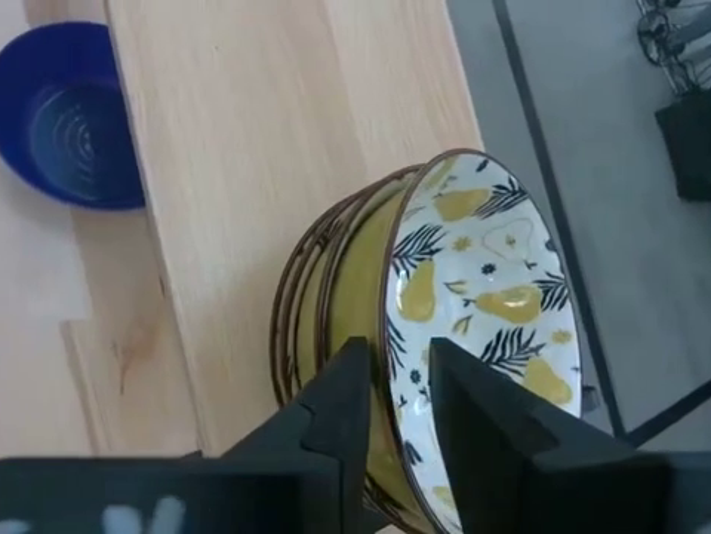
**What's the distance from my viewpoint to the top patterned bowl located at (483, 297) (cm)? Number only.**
18.4

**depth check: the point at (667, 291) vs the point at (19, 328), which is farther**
point at (667, 291)

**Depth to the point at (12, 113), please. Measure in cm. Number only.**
27.8

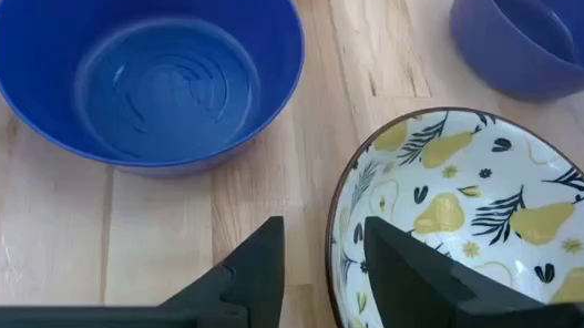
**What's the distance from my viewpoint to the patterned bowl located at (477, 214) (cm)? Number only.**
17.7

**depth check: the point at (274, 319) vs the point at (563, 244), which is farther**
point at (563, 244)

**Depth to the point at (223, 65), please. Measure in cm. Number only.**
19.0

